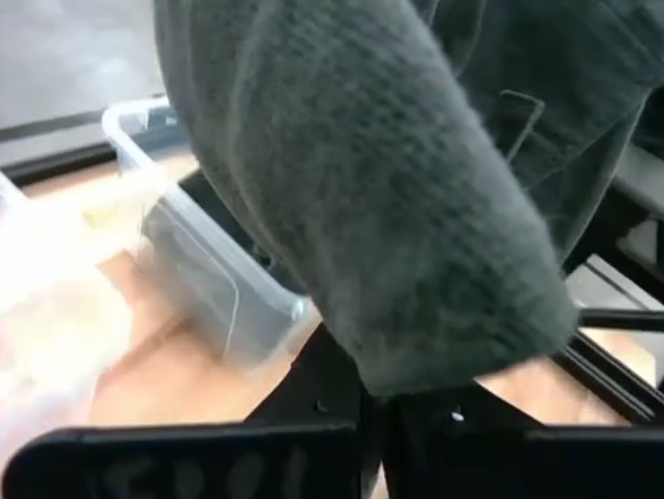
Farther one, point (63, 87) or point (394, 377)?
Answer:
Point (63, 87) is further away.
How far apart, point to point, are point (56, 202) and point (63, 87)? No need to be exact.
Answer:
Approximately 82 inches.
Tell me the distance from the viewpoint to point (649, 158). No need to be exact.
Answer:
It's roughly 38 inches from the lens.
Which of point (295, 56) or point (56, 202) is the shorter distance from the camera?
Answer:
Point (295, 56) is closest.
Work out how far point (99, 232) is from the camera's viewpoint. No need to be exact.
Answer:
Estimated at 19 inches.
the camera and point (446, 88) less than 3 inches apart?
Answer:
yes
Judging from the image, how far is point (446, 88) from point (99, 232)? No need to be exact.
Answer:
Straight line: 20 inches.
